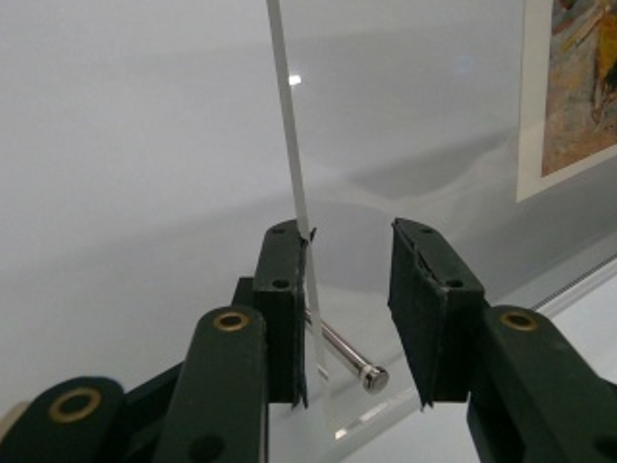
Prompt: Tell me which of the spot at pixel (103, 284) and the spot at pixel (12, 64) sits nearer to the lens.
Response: spot at pixel (103, 284)

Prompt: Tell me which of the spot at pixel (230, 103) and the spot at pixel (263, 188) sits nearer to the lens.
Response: spot at pixel (263, 188)

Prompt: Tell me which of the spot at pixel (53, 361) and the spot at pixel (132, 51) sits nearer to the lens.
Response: spot at pixel (53, 361)

